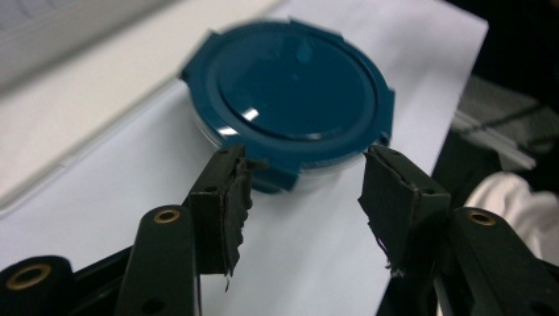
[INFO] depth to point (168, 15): 12.3 inches
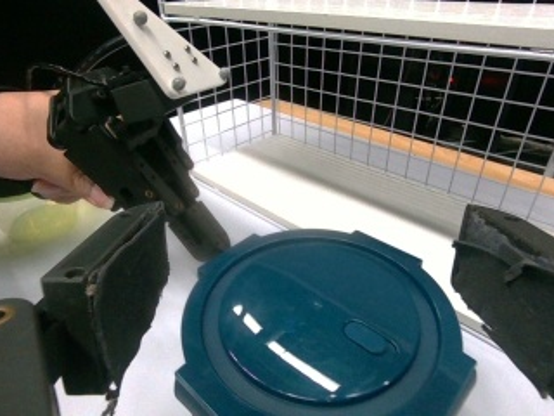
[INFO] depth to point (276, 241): 9.2 inches
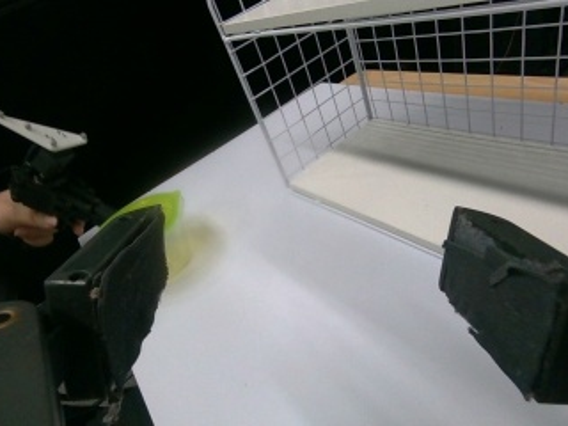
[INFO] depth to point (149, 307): 3.3 inches
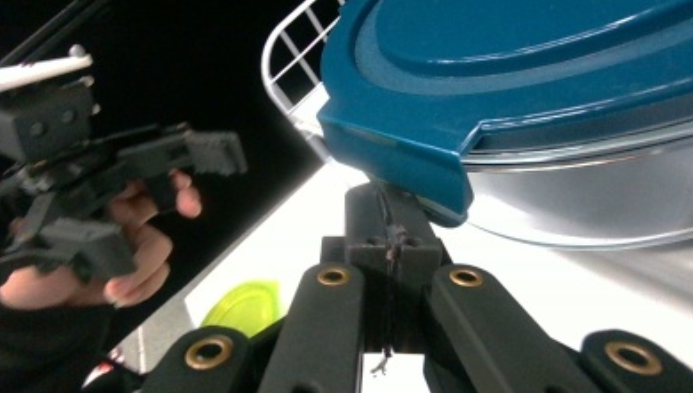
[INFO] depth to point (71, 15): 32.3 inches
